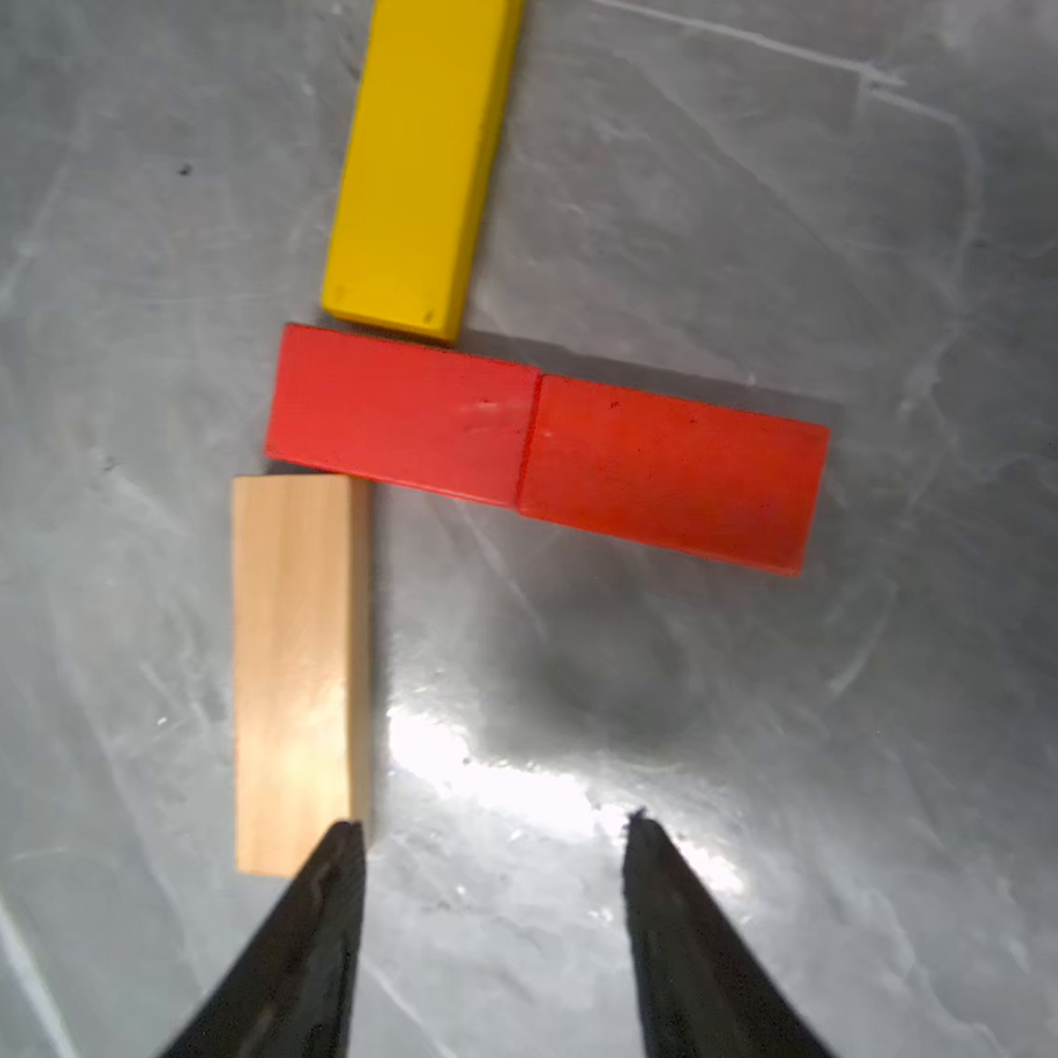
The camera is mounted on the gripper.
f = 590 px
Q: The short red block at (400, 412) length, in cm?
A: Approximately 5.8 centimetres
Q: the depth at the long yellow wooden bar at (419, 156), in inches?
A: Approximately 5.1 inches
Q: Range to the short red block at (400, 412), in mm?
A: Approximately 131 millimetres
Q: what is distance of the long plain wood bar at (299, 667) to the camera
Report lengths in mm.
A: Approximately 138 millimetres
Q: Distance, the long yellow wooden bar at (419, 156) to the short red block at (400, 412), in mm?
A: Approximately 52 millimetres
